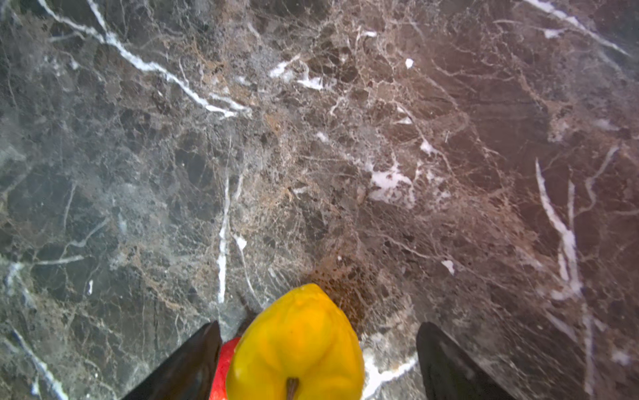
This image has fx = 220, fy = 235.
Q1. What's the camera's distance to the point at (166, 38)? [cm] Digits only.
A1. 19.2

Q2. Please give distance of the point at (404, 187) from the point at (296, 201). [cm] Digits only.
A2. 7.5

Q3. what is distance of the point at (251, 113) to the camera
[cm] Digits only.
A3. 17.4

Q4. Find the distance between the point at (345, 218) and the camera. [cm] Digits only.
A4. 15.5

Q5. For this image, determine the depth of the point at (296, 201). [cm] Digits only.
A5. 16.1

